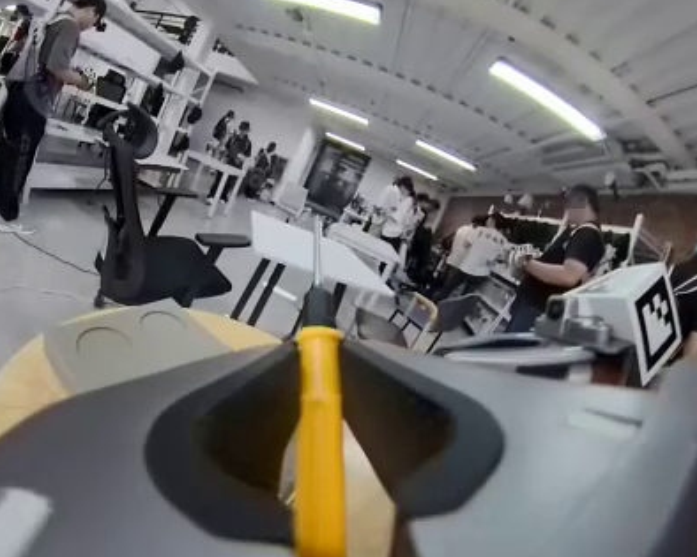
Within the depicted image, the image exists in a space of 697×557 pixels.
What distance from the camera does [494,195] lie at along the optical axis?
4.818m

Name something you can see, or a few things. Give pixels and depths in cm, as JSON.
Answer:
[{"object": "screwdriver", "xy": [319, 446], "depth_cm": 10.0}]

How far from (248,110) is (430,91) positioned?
3.374m

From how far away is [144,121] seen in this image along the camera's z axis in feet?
2.056

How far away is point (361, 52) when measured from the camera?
2.656 metres

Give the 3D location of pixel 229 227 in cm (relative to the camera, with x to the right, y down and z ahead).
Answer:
(-160.8, -65.3, 332.7)

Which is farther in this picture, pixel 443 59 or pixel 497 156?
pixel 497 156

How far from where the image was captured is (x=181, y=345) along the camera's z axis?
0.380 meters

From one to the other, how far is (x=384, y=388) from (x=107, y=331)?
1.376ft

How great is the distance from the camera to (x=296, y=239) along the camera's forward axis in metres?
1.409

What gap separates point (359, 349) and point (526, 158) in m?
4.901

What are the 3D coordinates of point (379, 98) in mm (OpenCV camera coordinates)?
(614, -3001, 3865)

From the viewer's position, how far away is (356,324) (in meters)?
1.655

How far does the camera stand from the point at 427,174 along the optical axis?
492.8 cm

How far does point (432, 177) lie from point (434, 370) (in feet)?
18.183

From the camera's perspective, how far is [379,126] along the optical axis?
443.8 cm

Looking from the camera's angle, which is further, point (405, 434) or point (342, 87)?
point (342, 87)

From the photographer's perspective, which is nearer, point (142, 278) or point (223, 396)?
point (223, 396)
